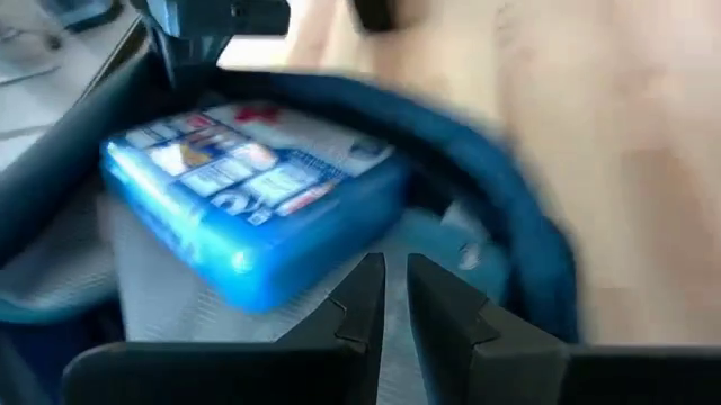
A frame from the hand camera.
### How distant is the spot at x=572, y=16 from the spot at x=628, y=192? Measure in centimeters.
18.1 cm

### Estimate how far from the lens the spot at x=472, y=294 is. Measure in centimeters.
7.7 cm

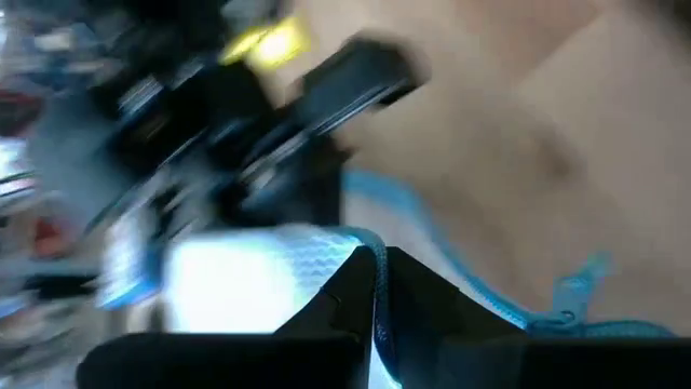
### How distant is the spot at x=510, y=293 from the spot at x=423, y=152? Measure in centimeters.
9.0 cm

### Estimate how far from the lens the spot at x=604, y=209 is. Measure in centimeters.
13.8 cm

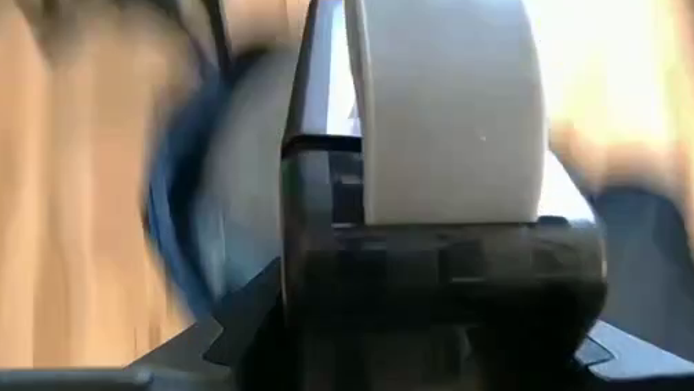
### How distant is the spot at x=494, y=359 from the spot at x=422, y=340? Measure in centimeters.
1.2 cm

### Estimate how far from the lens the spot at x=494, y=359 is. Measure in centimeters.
6.4 cm

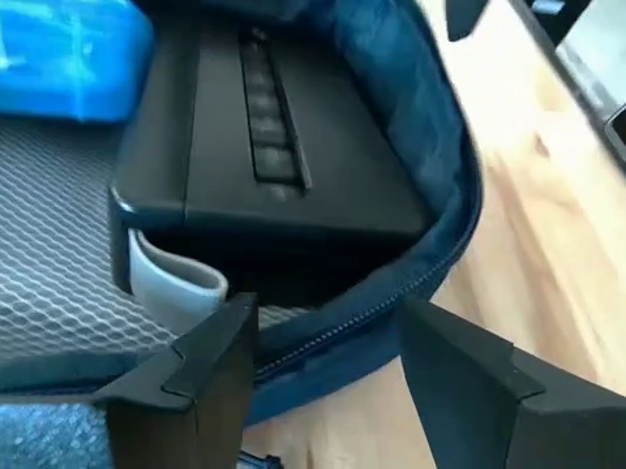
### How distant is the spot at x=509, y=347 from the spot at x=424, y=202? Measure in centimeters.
8.0 cm

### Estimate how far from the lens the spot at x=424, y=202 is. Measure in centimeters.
15.1 cm

